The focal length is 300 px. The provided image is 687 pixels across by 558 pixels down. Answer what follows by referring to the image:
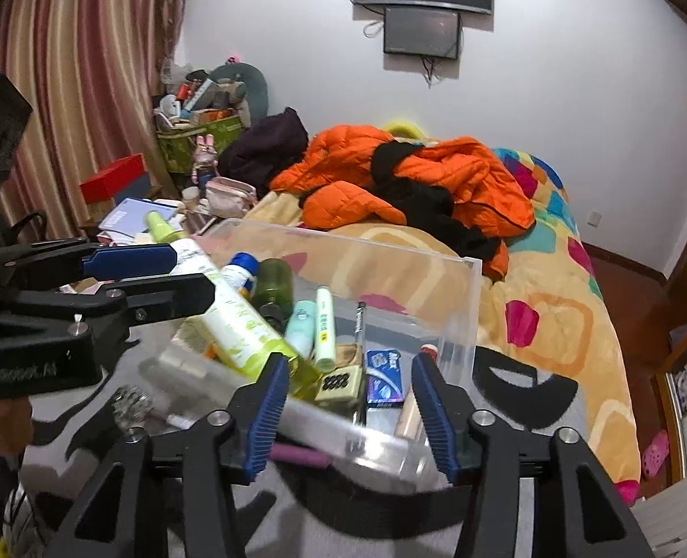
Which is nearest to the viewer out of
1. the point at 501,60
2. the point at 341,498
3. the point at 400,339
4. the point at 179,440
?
the point at 179,440

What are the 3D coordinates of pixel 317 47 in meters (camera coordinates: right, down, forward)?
(-0.154, -1.347, 1.352)

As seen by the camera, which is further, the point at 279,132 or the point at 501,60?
the point at 501,60

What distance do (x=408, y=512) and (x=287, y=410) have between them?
0.11 metres

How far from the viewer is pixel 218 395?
21.1cm

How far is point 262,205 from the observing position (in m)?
0.80

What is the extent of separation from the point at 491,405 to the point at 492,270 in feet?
1.38

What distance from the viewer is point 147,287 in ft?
0.33

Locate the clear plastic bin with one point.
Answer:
(455,304)

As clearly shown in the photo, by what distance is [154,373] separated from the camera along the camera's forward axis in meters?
0.22

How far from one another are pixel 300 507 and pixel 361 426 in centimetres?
8.9

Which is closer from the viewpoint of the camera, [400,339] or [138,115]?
[400,339]

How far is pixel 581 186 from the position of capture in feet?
4.28

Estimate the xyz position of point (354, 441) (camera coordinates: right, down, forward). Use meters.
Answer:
(0.006, 0.083, 0.137)

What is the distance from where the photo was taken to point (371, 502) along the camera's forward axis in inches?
5.98

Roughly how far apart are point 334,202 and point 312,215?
0.06 meters

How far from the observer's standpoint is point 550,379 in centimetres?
20.4

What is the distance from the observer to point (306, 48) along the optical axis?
136.8 cm
